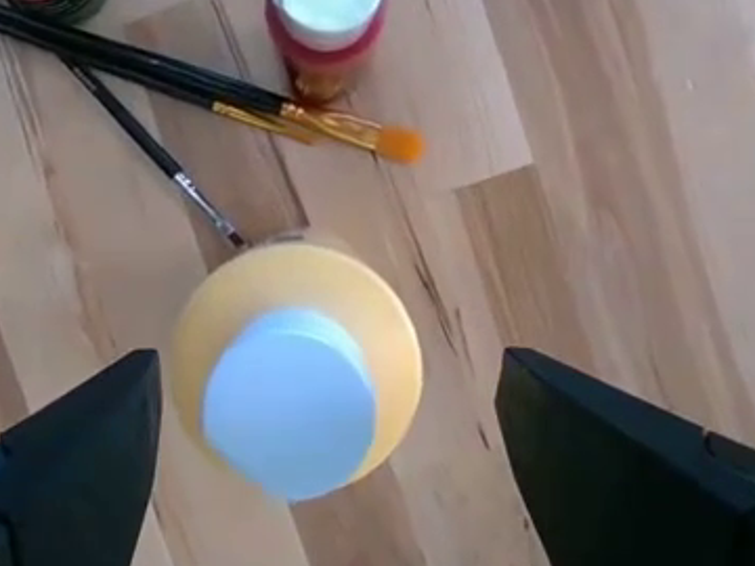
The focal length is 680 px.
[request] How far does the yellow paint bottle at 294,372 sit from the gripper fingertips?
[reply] 0.9 cm.
